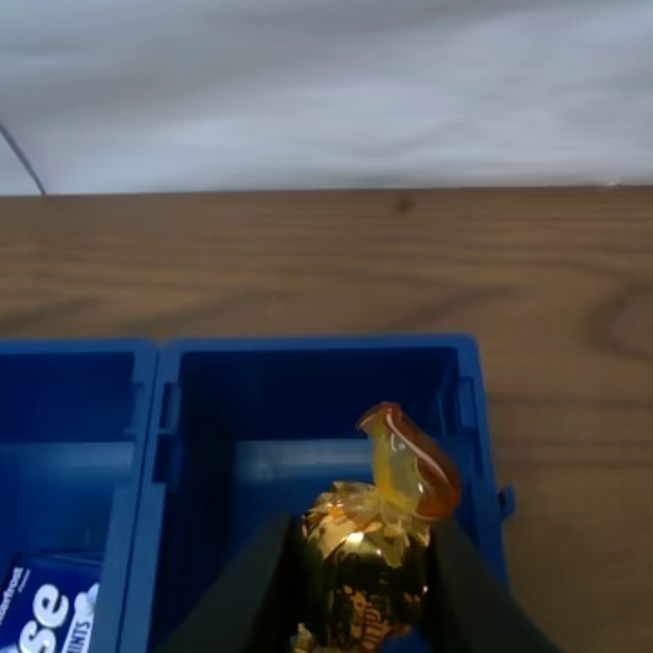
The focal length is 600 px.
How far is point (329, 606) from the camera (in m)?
0.075
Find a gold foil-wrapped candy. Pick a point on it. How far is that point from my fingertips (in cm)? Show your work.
Where the fingertips would meet: at (372, 515), depth ~ 9.9 cm
Gold foil-wrapped candy: at (367, 519), depth ~ 8.1 cm
Forward = object depth - fingertip depth = 8.1 - 9.9 = -1.8 cm
Right of the fingertips ~ -0.1 cm
Down from the fingertips ~ -0.5 cm
Straight-line distance = sqrt(forward**2 + right**2 + down**2) = sqrt((-1.8)**2 + (-0.1)**2 + (-0.5)**2) = 1.9 cm
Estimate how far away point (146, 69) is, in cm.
24.3
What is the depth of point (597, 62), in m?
0.248
